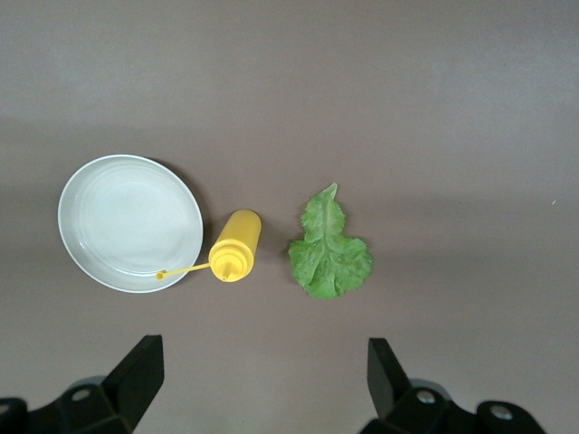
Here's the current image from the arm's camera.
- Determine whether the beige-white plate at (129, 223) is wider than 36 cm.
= no
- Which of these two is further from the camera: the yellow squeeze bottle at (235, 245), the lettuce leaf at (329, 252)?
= lettuce leaf
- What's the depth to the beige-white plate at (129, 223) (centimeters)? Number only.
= 50
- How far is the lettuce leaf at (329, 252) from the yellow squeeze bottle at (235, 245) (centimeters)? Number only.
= 17
